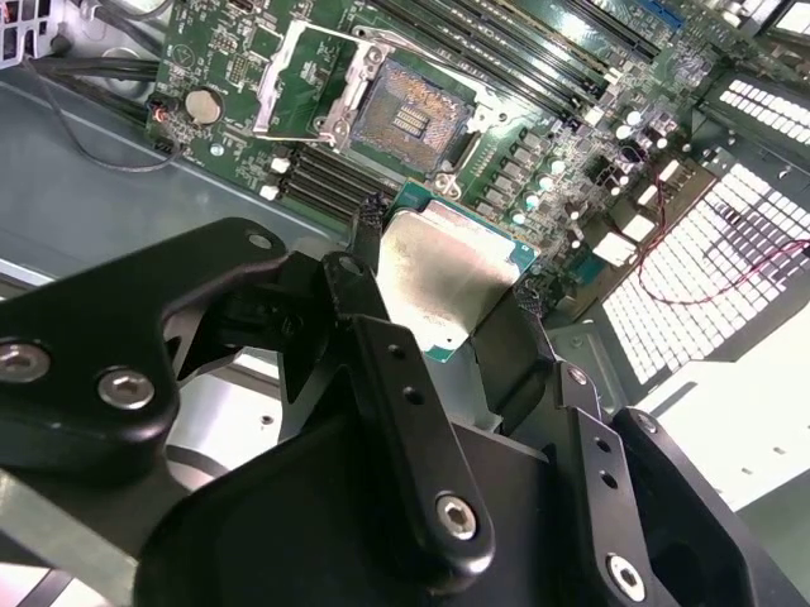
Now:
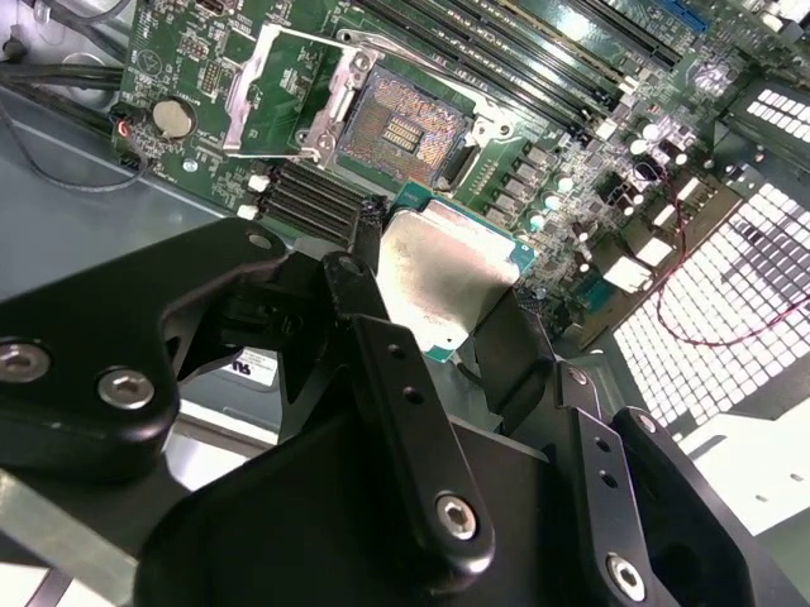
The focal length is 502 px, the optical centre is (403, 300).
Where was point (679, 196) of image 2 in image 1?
[660, 177]
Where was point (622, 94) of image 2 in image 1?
[607, 84]
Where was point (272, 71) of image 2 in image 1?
[295, 63]
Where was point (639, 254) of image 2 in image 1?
[625, 230]
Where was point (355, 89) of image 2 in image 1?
[368, 79]
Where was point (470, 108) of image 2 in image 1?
[471, 97]
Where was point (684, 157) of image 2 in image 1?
[664, 141]
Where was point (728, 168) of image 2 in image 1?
[704, 152]
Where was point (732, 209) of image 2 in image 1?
[707, 187]
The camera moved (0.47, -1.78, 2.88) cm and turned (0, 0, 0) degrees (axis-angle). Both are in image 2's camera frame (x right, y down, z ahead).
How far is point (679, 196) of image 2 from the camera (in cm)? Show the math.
In image 1: (660, 177)
Lens distortion: small
With the camera's turn undone = (660, 177) rotated by (0, 0, 0) degrees = (660, 177)
Shift in x = 660 − 679 = -19 px
Pixels from centre = 660 − 403 = 257 px
Depth = (focal length × move right − pixels from centre × move ahead) ÷ shift = (502 × 0.47 − 257 × 2.88) ÷ (-19) = (235.94 − 740.16) ÷ (-19) = -504.22 ÷ (-19) = 26.5 cm
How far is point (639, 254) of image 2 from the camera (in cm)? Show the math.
In image 1: (625, 230)
Lens distortion: small
With the camera's turn undone = (625, 230) rotated by (0, 0, 0) degrees = (625, 230)
Shift in y = 230 − 254 = -24 px
Pixels from centre = 230 − 300 = -70 px
Depth = (focal length × move down − pixels from centre × move ahead) ÷ shift = (502 × (-1.78) − (-70) × 2.88) ÷ (-24) = (-893.56 − (-201.6)) ÷ (-24) = -691.96 ÷ (-24) = 28.8 cm
